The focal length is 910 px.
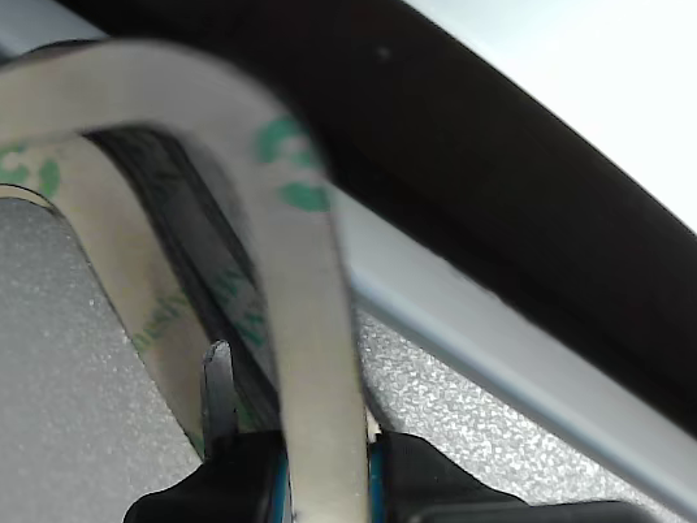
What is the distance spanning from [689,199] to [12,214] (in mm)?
133

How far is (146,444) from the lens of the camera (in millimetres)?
159

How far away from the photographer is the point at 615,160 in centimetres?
17.5

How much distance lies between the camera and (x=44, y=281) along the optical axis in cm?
14.7

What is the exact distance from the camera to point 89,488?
6.47 inches

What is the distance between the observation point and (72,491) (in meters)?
0.17

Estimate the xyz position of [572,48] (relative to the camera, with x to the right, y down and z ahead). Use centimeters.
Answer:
(4.2, -4.1, 16.1)

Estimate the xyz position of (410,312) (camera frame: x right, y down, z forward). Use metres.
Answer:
(0.010, 0.009, 0.151)

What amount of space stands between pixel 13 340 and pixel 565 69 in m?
0.12

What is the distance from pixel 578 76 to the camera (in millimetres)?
165

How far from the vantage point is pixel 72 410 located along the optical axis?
0.515 feet

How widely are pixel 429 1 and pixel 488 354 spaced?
6.6 centimetres

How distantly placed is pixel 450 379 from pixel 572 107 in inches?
2.37

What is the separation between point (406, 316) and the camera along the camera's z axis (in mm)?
151

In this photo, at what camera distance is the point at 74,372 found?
0.15 metres

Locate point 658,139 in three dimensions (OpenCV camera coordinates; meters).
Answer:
(0.062, -0.025, 0.169)

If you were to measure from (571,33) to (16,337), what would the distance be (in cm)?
11.7
